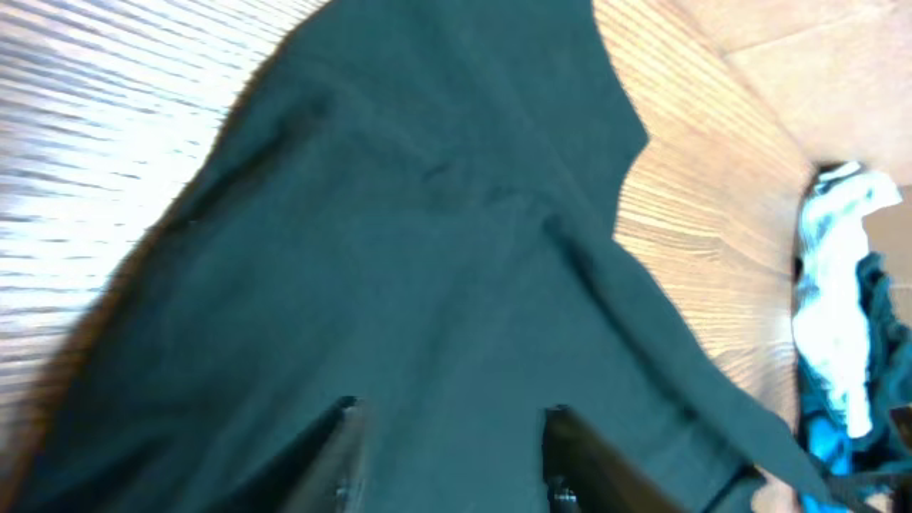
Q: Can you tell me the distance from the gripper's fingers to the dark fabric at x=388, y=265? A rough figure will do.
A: Approximately 8 cm
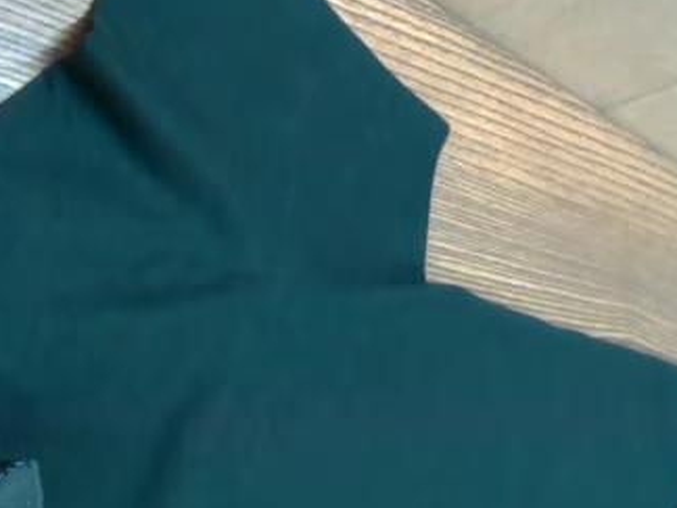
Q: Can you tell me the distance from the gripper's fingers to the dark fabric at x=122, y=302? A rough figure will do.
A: Approximately 15 cm
